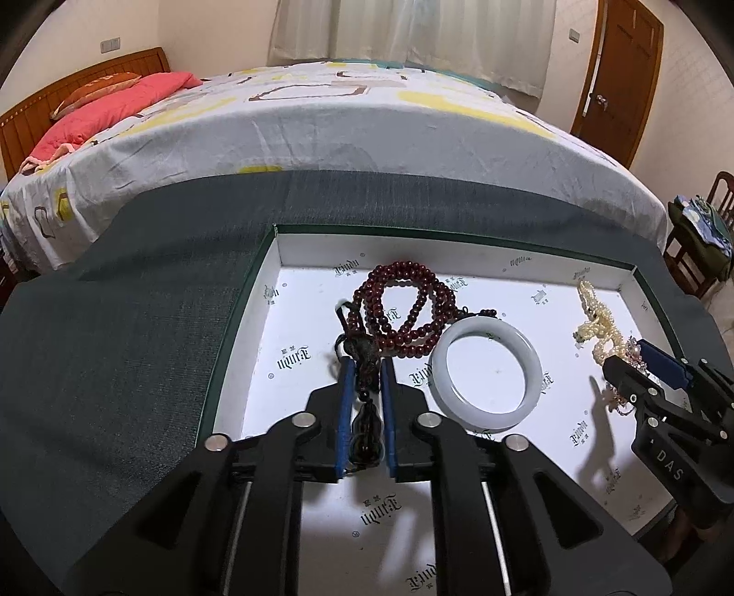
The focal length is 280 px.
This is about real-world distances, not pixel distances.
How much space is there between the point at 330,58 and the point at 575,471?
1832mm

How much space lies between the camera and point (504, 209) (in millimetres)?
297

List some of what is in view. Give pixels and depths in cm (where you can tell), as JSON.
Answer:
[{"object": "brown wooden door", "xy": [626, 77]}, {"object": "dark grey cloth", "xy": [114, 344]}, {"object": "wooden chair", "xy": [687, 263]}, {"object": "bed", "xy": [367, 128], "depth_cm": 32.0}]

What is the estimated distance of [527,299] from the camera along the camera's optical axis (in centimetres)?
18.8

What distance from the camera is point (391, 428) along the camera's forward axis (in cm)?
7.4

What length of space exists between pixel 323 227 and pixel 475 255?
0.105 meters

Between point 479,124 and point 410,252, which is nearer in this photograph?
point 410,252

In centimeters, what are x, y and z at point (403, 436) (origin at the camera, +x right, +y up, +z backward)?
(1.0, -3.9, -7.1)

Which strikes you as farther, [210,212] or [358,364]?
[210,212]

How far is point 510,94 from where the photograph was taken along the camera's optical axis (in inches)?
50.49

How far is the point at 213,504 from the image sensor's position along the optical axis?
0.041 metres

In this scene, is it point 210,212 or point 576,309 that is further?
point 210,212

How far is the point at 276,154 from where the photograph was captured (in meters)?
0.335

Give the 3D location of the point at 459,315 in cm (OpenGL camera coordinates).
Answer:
(5.6, -1.2, -16.6)

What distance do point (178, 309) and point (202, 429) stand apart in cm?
10.7

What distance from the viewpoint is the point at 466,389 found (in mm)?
141

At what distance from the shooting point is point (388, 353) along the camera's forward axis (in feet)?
0.501

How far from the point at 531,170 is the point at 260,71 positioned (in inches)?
54.74
